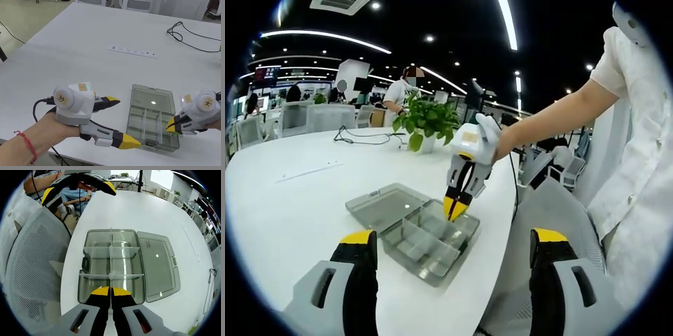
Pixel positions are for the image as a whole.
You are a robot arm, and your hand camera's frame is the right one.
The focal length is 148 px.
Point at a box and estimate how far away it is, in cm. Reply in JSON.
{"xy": [428, 245], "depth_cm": 21.0}
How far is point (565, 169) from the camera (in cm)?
175.8
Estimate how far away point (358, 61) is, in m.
3.491
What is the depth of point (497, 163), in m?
0.978
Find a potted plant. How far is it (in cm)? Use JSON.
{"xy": [423, 122], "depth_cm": 66.4}
